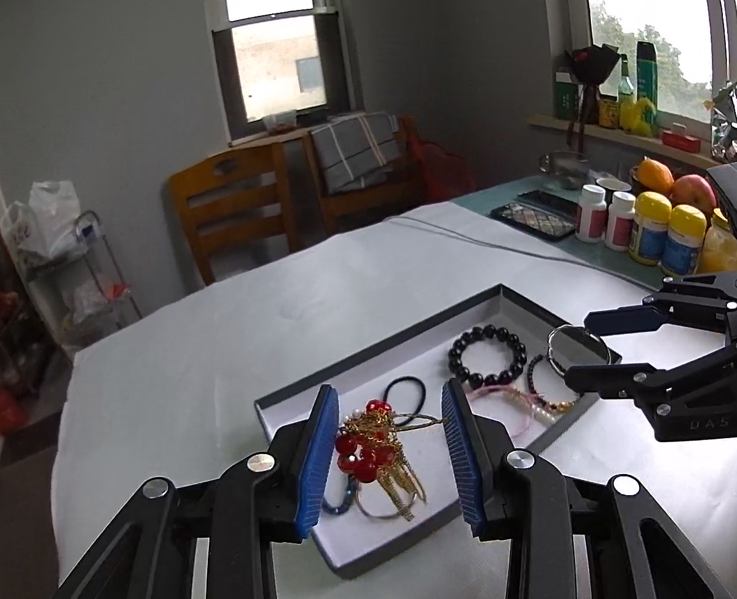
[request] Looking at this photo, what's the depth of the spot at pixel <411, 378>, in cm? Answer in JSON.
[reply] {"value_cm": 34.7}
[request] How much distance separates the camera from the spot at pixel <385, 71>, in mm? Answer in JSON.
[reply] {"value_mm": 1220}
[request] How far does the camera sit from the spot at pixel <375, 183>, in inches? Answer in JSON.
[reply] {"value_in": 49.6}
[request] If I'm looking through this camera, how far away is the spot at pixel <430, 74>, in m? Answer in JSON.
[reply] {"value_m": 1.232}
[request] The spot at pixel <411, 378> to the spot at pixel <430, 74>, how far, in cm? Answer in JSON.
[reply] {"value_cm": 133.6}
